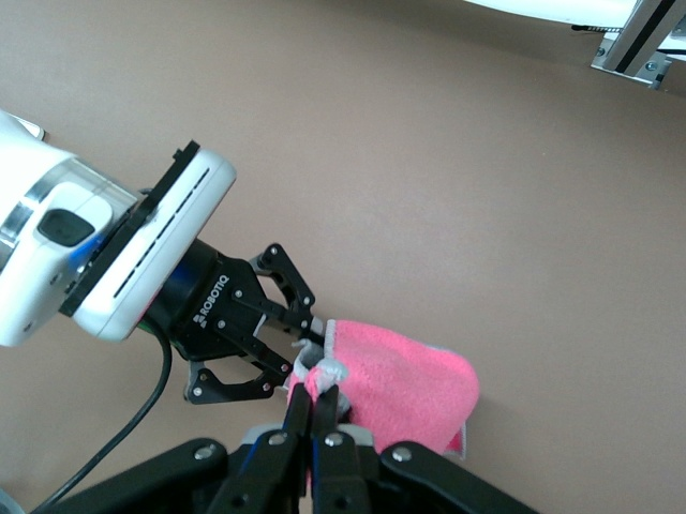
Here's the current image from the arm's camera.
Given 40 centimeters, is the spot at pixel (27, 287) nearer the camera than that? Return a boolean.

true

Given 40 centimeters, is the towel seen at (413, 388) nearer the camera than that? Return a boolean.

true

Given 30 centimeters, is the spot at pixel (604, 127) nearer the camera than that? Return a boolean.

false

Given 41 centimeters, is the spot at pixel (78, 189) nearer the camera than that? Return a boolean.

true

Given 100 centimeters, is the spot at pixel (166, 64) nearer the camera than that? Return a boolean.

true

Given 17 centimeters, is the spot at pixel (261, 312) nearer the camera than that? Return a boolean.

false

